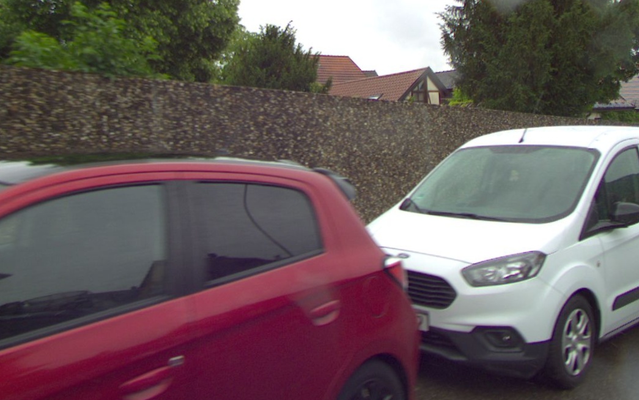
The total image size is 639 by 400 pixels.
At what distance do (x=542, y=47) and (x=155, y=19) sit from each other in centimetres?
1073

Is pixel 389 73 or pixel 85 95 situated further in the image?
pixel 389 73

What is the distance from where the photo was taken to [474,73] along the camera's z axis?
55.6 feet

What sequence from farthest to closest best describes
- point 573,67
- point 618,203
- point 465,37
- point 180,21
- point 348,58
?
1. point 348,58
2. point 180,21
3. point 465,37
4. point 573,67
5. point 618,203

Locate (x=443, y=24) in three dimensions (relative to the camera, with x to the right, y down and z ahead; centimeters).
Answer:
(334, -458, 1648)

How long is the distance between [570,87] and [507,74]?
6.01ft

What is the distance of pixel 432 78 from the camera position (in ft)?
119

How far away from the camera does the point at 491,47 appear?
627 inches

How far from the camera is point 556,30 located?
1589cm

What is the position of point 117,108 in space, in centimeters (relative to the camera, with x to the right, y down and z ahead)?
(-211, -91, 613)

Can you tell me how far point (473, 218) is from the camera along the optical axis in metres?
4.49

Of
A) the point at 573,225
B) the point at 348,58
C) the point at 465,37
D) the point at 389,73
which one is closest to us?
the point at 573,225

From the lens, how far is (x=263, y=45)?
30840 millimetres

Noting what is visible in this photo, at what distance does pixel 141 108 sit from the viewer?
6.33m

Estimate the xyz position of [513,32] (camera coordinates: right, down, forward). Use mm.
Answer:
(4725, -3964, 15105)

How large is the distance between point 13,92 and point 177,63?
15634 millimetres

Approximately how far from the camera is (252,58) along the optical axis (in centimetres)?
3049

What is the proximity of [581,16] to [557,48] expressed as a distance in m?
0.87

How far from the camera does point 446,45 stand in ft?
54.9

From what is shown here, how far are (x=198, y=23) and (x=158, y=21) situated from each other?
127 centimetres

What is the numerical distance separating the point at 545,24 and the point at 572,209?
1212 cm

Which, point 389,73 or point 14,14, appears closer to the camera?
point 14,14
